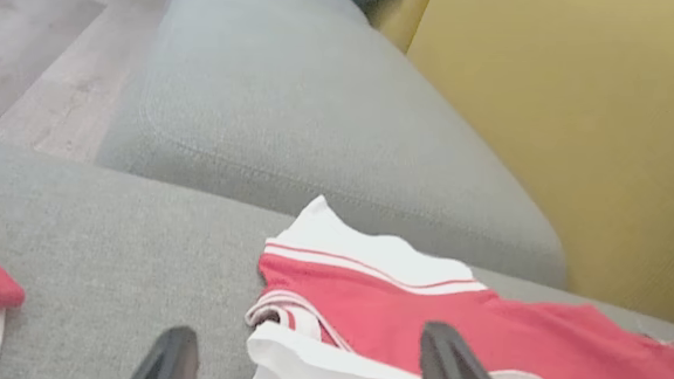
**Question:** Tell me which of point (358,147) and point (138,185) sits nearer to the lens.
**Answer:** Point (138,185)

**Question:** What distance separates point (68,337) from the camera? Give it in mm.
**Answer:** 226 mm

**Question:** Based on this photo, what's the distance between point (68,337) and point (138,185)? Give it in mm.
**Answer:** 172 mm

